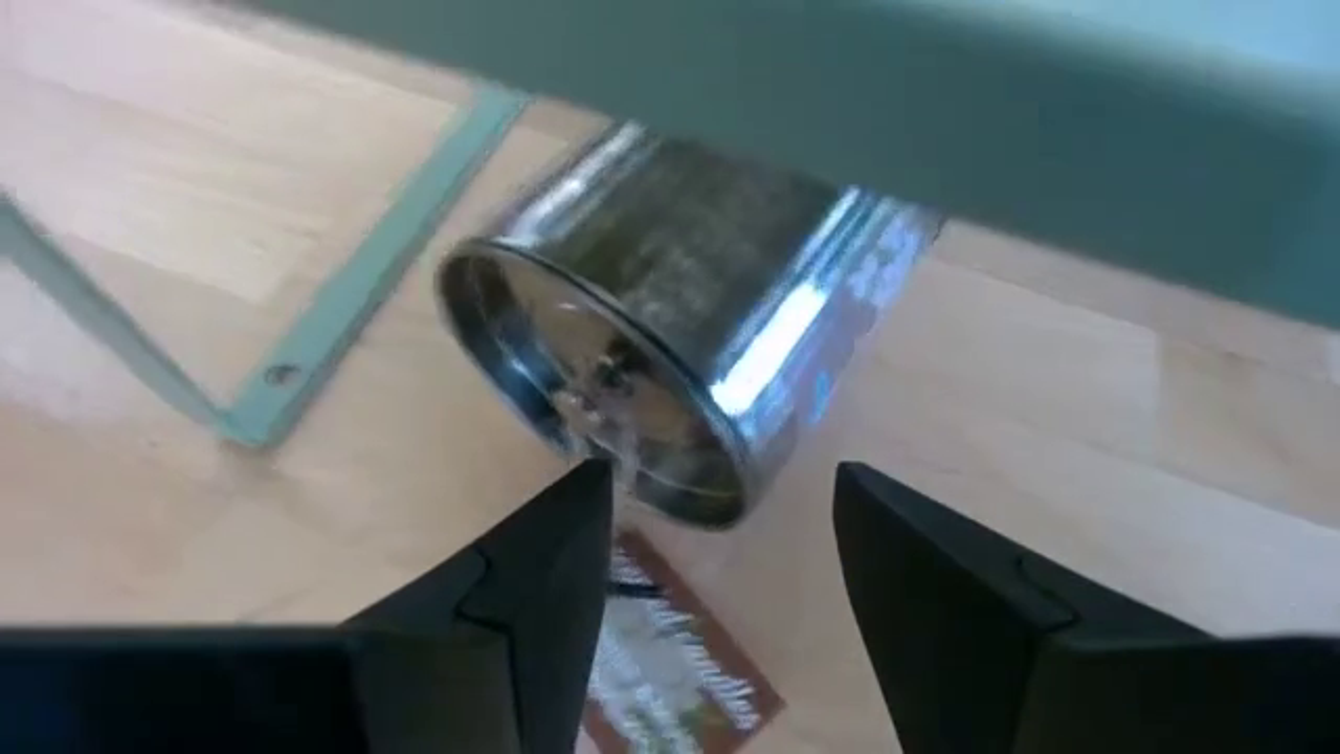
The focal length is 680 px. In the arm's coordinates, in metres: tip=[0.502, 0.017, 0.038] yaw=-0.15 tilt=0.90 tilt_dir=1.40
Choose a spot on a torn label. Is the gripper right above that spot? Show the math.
Torn label: pixel (671, 660)
Where the gripper would land: (706, 572)
Gap right in the picture ≈ -0.008 m
Gap up in the picture ≈ -0.018 m
Picture right, in the arm's axes = (cos(yaw), sin(yaw)) = (cos(-0.15), sin(-0.15)) = (0.989, -0.149)
Picture up, in the arm's axes = (-sin(yaw), cos(yaw)) = (0.149, 0.989)
Move = gap right · picture right + gap up · picture up = -0.008 · (0.989, -0.149) + (-0.018) · (0.149, 0.989) = (-0.011, -0.017) m
Target = tip + move = (0.502, 0.017) + (-0.011, -0.017) = (0.491, 0.000) m
Distance to move = √((-0.011)² + (-0.017)²) = 0.02025 m
Lined up (within 0.02 m)? 0.02025 ≥ 0.02, so no
